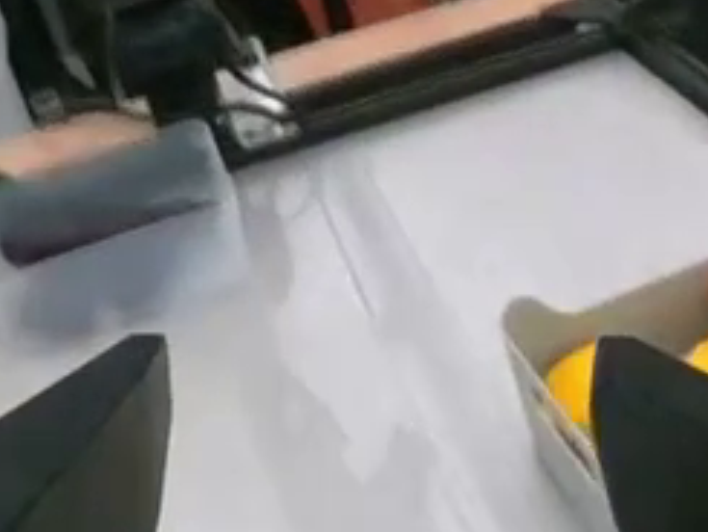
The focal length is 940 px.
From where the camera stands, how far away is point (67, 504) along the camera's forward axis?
0.071 m

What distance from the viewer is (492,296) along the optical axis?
57.9cm

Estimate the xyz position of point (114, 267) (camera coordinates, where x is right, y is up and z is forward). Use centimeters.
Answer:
(-15.3, -0.1, 59.0)

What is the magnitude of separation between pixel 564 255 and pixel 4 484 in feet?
1.805

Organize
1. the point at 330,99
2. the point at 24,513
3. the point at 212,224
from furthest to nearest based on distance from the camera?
the point at 330,99
the point at 212,224
the point at 24,513

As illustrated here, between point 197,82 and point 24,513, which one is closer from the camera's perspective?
point 24,513

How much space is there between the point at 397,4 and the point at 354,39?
131.7 cm

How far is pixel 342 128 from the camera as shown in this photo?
0.754m

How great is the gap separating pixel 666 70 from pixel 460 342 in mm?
316

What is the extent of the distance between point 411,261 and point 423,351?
84 mm

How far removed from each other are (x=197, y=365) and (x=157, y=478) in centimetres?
48.7

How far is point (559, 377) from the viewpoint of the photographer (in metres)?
0.461

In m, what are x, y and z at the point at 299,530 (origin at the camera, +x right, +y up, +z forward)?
(-0.028, -0.131, 0.473)

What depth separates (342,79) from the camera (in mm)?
802

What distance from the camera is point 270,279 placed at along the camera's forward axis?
63.0cm

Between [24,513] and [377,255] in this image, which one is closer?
[24,513]

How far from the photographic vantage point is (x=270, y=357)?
573 mm

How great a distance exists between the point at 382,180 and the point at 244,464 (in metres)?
0.265

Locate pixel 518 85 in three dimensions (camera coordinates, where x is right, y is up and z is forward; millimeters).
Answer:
(133, 147, 765)

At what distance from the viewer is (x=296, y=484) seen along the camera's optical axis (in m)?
0.496

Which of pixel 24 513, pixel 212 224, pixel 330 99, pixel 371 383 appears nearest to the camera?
pixel 24 513

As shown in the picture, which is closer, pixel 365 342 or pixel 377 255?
pixel 365 342

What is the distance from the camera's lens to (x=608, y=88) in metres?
0.739
